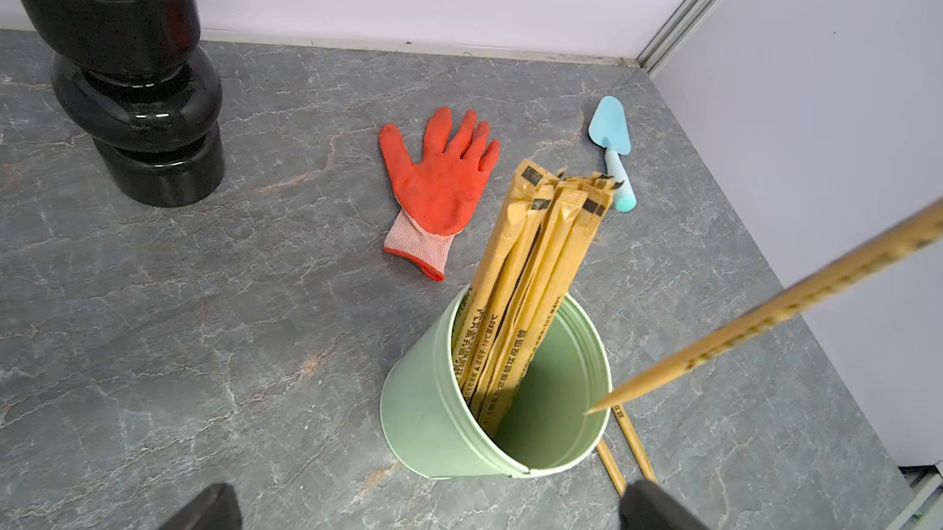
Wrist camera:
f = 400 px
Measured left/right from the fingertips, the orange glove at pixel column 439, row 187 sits 2 cm to the right.
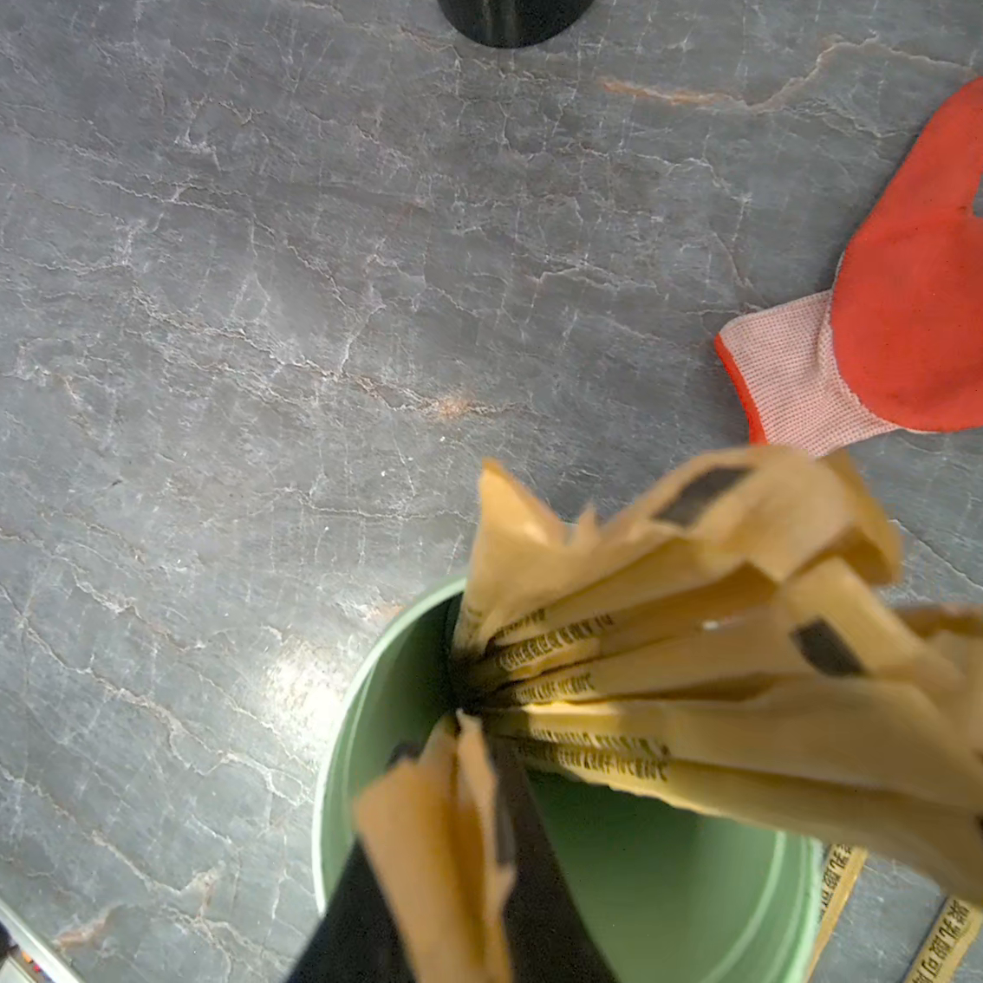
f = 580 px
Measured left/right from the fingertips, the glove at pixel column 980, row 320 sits 22 cm to the right.
